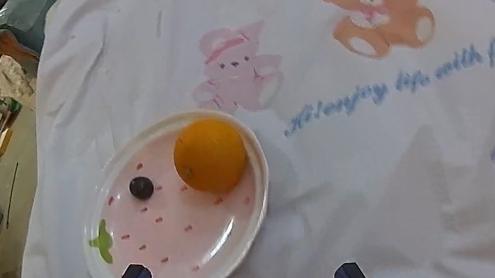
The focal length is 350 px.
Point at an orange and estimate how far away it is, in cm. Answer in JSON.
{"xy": [208, 154], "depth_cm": 27.2}
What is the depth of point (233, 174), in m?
0.285
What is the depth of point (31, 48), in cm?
49.9
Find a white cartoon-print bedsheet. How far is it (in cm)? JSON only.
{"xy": [457, 48], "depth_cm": 23.9}
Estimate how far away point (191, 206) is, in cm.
32.0
